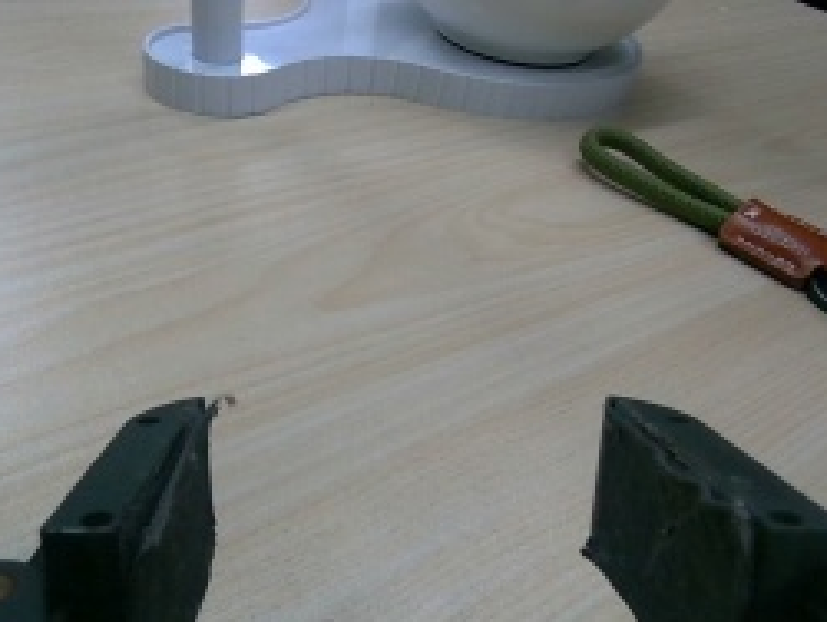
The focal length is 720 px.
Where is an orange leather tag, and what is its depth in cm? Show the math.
Location: (769, 239)
Edges: (771, 277), (799, 221)
Size in pixels = √((799 − 771)² + (277 − 221)²) = 63 px
Actual size ≈ 2.2 cm
Depth = focal length × actual size / size in pixels = 720 × 2.2 / 63 = 25.1 cm
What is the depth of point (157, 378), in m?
0.172
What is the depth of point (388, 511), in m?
0.153
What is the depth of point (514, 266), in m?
0.227
